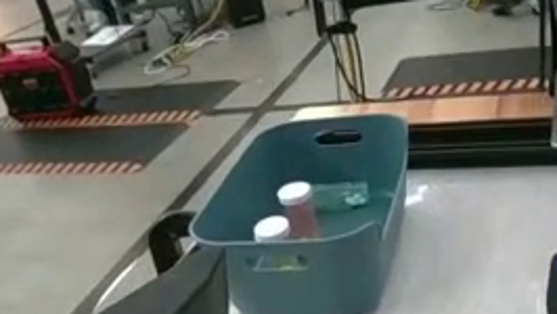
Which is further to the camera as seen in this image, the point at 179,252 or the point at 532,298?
the point at 179,252

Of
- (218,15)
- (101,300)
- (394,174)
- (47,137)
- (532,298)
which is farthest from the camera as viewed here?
(218,15)

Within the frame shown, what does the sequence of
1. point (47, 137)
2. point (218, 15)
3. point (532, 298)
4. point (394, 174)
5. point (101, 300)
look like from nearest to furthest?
point (532, 298) < point (394, 174) < point (101, 300) < point (47, 137) < point (218, 15)

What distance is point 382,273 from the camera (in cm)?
49.5

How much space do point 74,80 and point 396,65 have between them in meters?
1.715

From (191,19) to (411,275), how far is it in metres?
4.347

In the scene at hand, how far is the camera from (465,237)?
21.56 inches

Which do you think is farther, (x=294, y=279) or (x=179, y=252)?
(x=179, y=252)

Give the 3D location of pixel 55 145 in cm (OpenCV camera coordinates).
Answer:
(-112.0, -5.8, 352.4)

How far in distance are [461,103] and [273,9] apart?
4.233 meters

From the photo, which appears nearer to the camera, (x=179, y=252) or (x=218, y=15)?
(x=179, y=252)

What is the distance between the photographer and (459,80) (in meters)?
3.036

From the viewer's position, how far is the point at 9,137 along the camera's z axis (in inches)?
148.39

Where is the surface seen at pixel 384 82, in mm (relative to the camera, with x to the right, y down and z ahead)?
(509, -354, 3216)

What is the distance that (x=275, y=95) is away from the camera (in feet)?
11.187

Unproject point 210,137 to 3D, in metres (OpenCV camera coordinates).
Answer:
(-0.305, -0.091, 3.148)

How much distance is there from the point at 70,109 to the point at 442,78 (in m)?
2.030

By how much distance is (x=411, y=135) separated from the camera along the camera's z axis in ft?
2.334

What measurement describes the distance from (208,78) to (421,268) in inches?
135.35

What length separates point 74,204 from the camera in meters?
2.876

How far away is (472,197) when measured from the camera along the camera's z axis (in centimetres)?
59.6

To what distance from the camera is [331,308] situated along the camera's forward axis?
48.4cm

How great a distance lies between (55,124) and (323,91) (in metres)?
1.527
